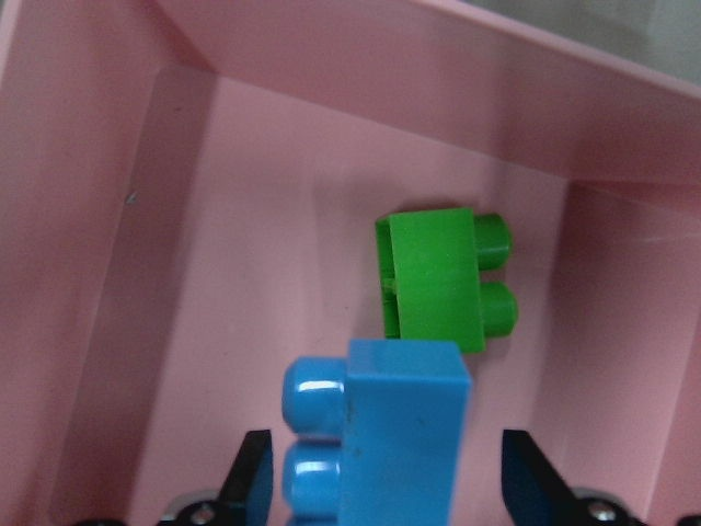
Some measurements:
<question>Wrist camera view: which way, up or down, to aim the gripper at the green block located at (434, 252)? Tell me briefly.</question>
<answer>Up.</answer>
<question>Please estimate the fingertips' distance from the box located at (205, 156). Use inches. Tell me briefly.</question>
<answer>About 6 in from the box.</answer>
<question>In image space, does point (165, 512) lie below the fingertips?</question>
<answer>Yes.</answer>
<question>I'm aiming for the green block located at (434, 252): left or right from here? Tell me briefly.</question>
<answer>Right for the green block located at (434, 252).</answer>
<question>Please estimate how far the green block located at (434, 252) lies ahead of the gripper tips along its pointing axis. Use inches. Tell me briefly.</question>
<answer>Estimated 3 in.</answer>
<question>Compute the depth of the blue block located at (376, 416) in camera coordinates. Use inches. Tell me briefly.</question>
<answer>Roughly 6 in from the viewpoint.</answer>
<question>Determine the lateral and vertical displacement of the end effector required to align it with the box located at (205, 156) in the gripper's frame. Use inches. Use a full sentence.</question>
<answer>It's 3 in left and 4 in up in the gripper's frame.</answer>
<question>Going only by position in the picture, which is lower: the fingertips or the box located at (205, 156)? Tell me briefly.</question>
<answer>In the picture, the fingertips appear lower than the box located at (205, 156).</answer>
